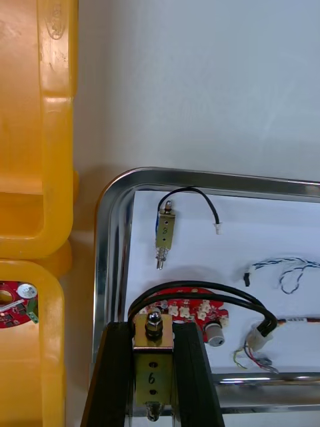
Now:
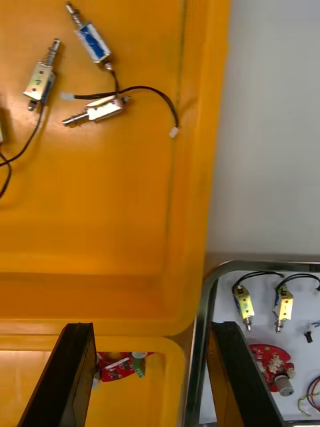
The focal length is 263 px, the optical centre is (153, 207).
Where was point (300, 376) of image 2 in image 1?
[237, 326]
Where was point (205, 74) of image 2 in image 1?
out of view
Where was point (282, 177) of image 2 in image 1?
[217, 63]
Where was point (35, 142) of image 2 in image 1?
out of view
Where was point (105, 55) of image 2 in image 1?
out of view
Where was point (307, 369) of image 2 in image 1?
[245, 317]
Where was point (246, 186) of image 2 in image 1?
[168, 73]
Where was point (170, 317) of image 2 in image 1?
[35, 232]
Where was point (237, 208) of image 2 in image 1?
[157, 105]
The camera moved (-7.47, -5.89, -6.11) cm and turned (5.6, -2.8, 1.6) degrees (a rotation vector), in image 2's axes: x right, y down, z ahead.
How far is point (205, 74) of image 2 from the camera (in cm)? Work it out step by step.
Same point in image 1: out of view, so can't triangulate
Depth by eye ≈ 17.4 cm
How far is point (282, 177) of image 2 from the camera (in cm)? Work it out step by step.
Same point in image 1: (217, 63)
Lens distortion: small
Corrected for the turn = (217, 63) rotated by (-5.6, 2.8, -1.6) degrees = (224, 91)
Parallax in y = 91 − 177 = -86 px
Pixels from centre = 91 − 207 = -116 px
Depth = (focal length × move down − pixels from centre × move ahead) / parallax = (263 × (-5.89) − (-116) × (-6.11)) / (-86) = (-1549.07 − 708.76) / (-86) = -2257.83 / (-86) = 26.3 cm
